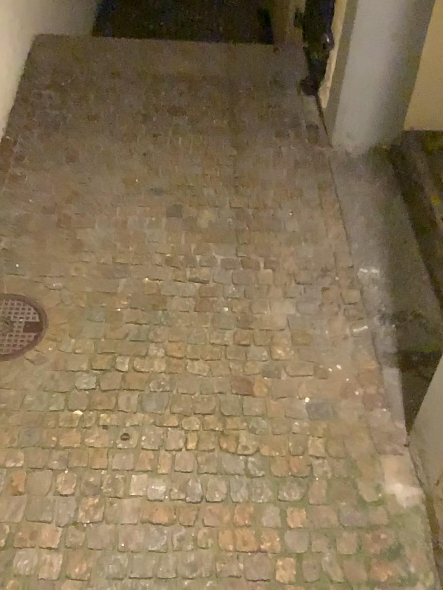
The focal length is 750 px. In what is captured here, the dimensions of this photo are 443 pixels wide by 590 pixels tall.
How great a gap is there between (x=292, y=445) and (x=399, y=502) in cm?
32

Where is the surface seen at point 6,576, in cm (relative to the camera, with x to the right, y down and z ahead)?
(-52, 68, 177)

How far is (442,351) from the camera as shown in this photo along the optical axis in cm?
181

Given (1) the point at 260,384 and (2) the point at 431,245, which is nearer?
(1) the point at 260,384

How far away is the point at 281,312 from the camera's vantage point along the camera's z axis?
2464 mm

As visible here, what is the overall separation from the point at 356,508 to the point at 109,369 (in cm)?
82

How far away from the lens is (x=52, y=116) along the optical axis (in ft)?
10.7

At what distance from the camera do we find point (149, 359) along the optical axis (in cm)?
229

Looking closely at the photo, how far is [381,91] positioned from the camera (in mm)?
2920

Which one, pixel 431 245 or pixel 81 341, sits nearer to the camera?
pixel 81 341

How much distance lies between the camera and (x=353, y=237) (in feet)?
8.98

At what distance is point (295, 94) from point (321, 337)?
1.52 metres

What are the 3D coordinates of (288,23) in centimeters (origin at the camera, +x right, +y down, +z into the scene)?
(31, -128, 360)

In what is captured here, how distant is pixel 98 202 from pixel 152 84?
0.93m

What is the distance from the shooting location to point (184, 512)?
1920mm

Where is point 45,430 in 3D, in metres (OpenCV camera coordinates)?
(-0.49, 0.38, 2.08)

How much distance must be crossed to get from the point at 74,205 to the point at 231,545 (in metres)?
1.47

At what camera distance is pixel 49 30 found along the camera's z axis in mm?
4166

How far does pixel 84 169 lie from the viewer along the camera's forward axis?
2986mm

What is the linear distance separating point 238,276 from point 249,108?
1108mm
